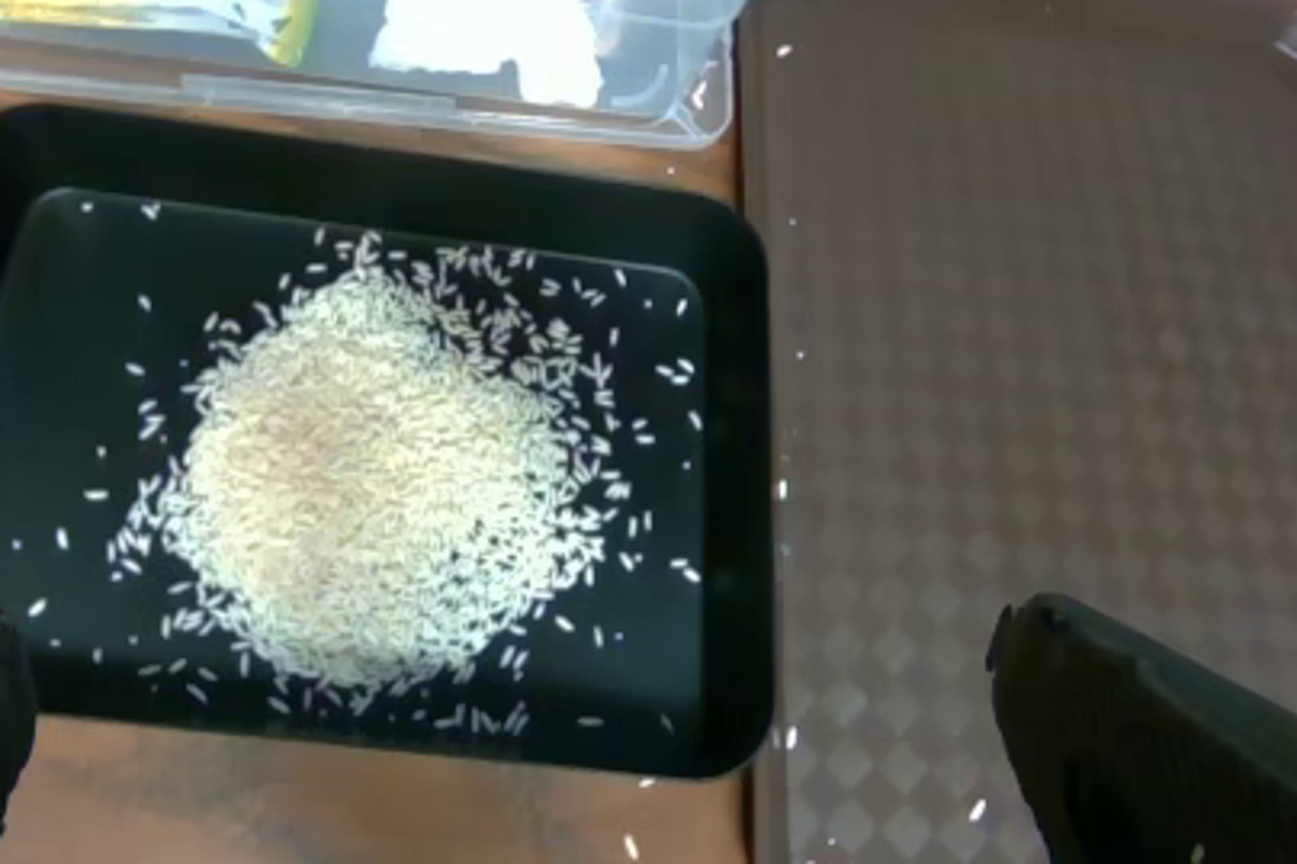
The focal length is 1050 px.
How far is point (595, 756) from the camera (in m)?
0.316
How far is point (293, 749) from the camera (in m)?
0.308
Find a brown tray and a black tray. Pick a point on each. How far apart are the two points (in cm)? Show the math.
Brown tray: pixel (1144, 403), depth ~ 39.0 cm
Black tray: pixel (1, 393), depth ~ 34.2 cm
Gap across the image ~ 40.7 cm
Depth gap = 39.0 - 34.2 = 4.8 cm
Distance = sqrt(gap across the image**2 + depth gap**2) = sqrt(40.7**2 + 4.8**2) = 41.0 cm
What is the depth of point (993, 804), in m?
0.323
